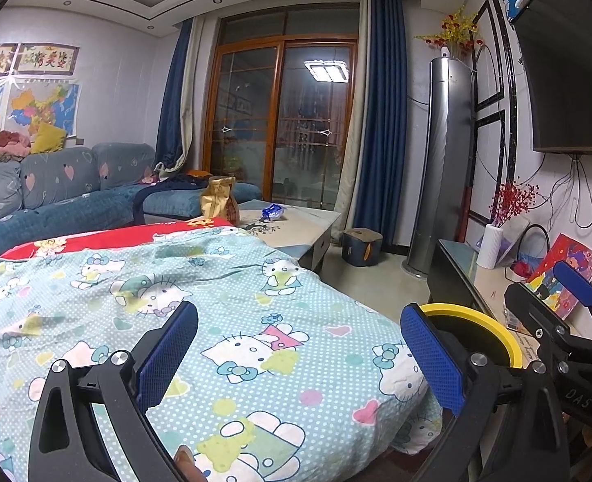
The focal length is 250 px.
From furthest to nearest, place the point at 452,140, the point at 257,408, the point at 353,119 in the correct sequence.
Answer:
the point at 353,119, the point at 452,140, the point at 257,408

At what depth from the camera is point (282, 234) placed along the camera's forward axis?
119.0 cm

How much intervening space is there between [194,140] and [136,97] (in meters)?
1.267

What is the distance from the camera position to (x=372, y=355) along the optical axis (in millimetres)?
269

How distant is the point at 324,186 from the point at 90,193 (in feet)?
7.819

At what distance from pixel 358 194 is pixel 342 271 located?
70.5 cm

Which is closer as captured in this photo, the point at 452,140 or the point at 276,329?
the point at 276,329

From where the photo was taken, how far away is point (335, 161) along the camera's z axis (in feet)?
8.021

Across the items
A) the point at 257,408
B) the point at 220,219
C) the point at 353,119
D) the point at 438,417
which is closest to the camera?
the point at 257,408

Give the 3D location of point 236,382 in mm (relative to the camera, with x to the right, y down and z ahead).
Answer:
(-61, 143, 220)

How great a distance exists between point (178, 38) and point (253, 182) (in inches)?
85.69

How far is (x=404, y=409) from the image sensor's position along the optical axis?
21.6 cm

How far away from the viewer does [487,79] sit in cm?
118.1

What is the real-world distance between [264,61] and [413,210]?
2.235 meters

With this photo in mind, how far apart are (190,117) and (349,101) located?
1.759m

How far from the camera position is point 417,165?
78.09 inches

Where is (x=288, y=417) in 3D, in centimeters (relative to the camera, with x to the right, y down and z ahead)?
(-0.8, 15.7, 18.5)

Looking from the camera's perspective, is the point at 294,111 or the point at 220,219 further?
the point at 294,111

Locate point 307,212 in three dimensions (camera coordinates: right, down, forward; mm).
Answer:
(79, -188, 1679)

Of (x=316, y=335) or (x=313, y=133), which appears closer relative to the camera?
(x=316, y=335)

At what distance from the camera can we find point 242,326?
1.017ft

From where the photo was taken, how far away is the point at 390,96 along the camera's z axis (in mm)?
1777

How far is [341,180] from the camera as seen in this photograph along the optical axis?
6.988 feet
